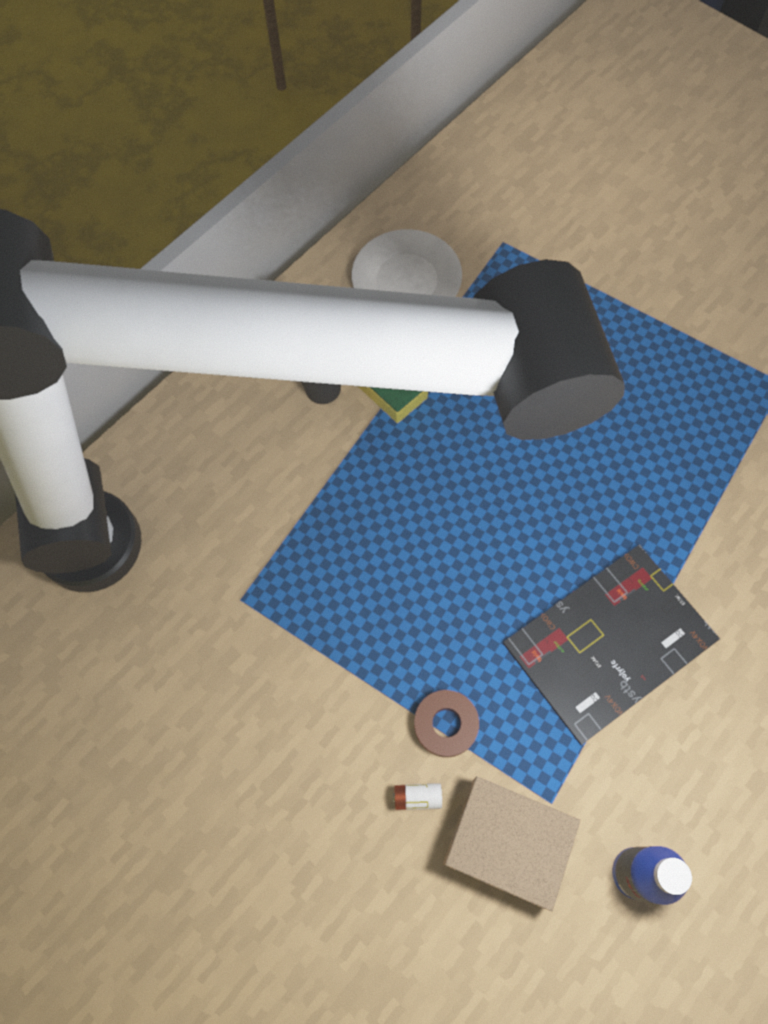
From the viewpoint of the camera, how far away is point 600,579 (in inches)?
39.95

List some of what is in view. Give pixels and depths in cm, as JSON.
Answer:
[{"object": "box", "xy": [512, 843], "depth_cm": 87.0}, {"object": "plate", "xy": [408, 264], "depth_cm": 119.4}]

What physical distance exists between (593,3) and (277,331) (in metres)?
1.108

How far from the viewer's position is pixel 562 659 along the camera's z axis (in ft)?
3.217

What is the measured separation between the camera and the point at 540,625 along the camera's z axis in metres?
0.996

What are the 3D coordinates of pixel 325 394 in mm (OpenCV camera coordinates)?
(-74, -148, 1092)

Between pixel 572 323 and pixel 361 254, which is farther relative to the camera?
pixel 361 254

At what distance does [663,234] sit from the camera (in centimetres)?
121.1

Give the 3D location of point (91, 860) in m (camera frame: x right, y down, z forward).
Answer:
(-0.312, 0.371, 0.921)

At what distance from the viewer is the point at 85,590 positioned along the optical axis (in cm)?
101.8

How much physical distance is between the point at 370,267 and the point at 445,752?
0.652m

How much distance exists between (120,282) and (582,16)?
1.106 m

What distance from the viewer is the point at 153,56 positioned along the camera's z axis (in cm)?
247.9

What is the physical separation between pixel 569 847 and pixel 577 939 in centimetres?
10.4

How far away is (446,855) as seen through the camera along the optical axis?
35.64 inches

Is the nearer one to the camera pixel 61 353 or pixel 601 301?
pixel 61 353

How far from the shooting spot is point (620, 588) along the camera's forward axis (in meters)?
1.010

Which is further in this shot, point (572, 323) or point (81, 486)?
point (81, 486)
